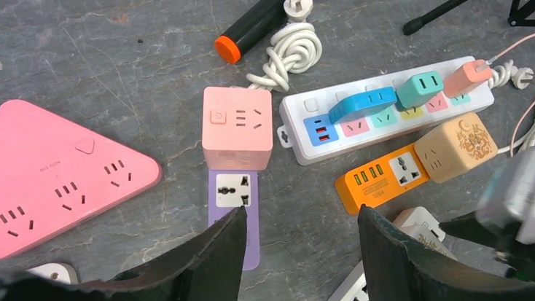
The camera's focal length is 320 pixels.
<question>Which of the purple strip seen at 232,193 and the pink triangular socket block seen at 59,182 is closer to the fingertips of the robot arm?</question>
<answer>purple strip</answer>
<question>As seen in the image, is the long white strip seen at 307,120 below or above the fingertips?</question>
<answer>above</answer>
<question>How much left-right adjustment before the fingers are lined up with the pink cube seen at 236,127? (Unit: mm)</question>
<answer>58 to the left</answer>
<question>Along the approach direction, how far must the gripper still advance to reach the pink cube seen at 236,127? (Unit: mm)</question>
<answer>123</answer>
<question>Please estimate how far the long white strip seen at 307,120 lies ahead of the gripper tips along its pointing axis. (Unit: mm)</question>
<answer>195</answer>
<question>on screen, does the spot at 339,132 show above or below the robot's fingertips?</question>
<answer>above</answer>
